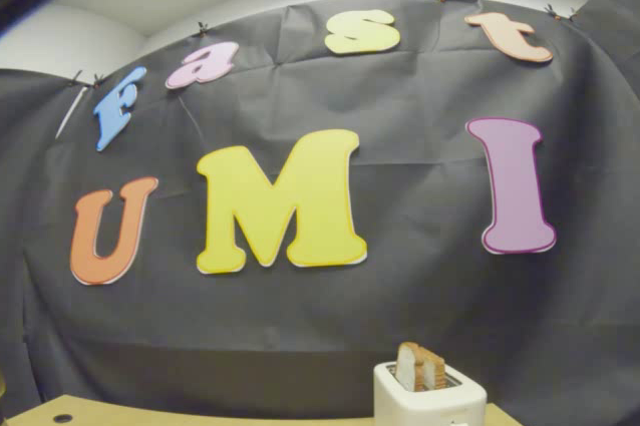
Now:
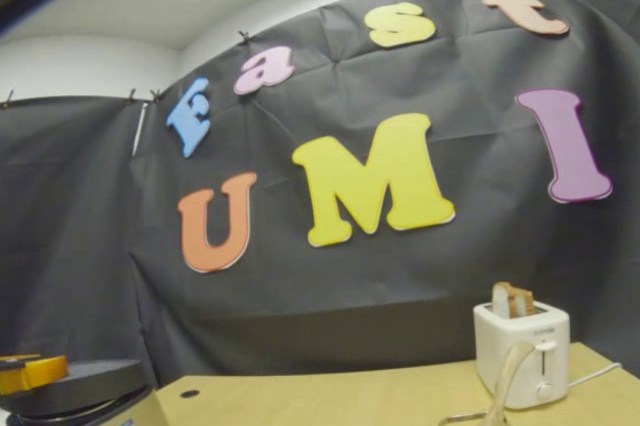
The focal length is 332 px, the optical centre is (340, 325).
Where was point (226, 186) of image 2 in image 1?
[125, 190]
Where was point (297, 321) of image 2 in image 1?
[172, 355]
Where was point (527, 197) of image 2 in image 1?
[454, 243]
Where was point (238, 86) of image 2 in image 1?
[171, 79]
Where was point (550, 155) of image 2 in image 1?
[491, 196]
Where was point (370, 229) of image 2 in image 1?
[266, 261]
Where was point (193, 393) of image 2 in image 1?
[66, 418]
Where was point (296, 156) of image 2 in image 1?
[201, 165]
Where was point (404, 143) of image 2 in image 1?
[323, 164]
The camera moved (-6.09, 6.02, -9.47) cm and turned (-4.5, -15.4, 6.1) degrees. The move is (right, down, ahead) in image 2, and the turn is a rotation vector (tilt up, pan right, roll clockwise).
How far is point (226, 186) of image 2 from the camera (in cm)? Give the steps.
In image 1: (125, 190)
Lens distortion: too large to triangulate
Depth by eye: about 77.8 cm
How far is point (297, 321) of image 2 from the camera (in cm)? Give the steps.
In image 1: (172, 355)
Lens distortion: too large to triangulate
Depth by eye: about 81.3 cm
